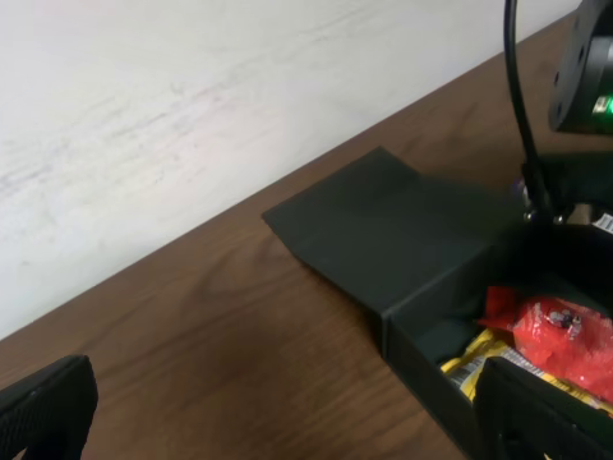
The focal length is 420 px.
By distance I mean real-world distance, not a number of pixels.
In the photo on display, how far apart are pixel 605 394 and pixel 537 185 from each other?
0.571ft

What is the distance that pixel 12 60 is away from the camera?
0.356m

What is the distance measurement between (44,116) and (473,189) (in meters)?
0.456

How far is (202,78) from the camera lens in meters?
0.465

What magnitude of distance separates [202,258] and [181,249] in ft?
0.116

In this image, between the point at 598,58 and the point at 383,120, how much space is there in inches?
19.14

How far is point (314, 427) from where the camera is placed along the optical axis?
0.369 meters

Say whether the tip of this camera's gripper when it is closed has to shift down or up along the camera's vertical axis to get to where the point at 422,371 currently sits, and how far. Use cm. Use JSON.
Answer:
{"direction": "down", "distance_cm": 8.2}

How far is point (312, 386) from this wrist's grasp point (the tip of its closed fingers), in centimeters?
31.9

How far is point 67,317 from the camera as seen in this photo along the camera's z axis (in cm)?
48.2

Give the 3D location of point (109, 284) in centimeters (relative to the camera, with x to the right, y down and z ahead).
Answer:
(-24.9, 6.8, 50.8)

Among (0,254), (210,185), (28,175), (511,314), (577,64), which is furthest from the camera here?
(210,185)

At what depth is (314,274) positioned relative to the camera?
47.6cm

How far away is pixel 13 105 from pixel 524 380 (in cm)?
45.9

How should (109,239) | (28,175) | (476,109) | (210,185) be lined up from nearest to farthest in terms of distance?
1. (28,175)
2. (109,239)
3. (210,185)
4. (476,109)

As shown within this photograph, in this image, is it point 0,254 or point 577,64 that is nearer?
point 577,64

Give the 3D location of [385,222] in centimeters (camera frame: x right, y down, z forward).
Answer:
(8.9, -0.8, 48.1)

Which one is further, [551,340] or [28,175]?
[28,175]

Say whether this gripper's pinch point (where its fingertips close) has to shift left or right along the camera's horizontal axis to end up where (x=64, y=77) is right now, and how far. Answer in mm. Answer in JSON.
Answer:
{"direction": "left", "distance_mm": 228}

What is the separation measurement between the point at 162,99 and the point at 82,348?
295 mm

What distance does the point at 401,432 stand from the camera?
358 millimetres

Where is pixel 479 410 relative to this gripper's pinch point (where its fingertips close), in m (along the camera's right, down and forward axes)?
(0.046, 0.008, 0.002)

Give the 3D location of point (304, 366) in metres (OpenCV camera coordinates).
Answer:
(-0.003, 0.133, 0.407)

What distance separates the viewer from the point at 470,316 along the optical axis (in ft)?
1.366

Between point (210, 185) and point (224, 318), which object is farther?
point (210, 185)

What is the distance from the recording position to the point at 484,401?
94 mm

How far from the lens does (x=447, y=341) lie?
40.3 centimetres
